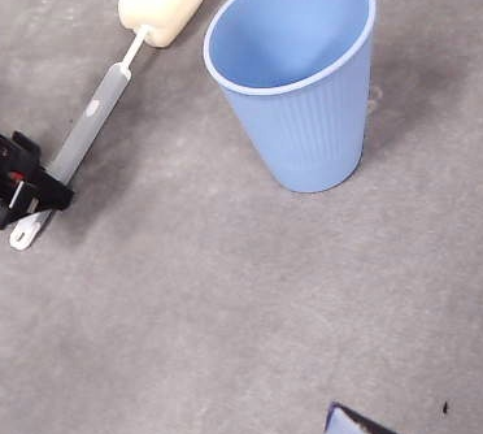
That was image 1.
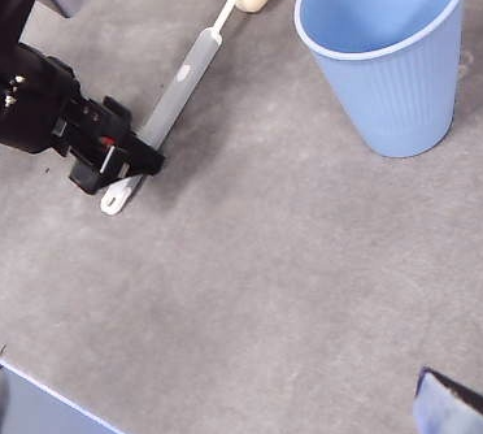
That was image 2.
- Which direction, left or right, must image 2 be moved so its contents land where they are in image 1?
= left
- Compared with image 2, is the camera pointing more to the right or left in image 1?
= right
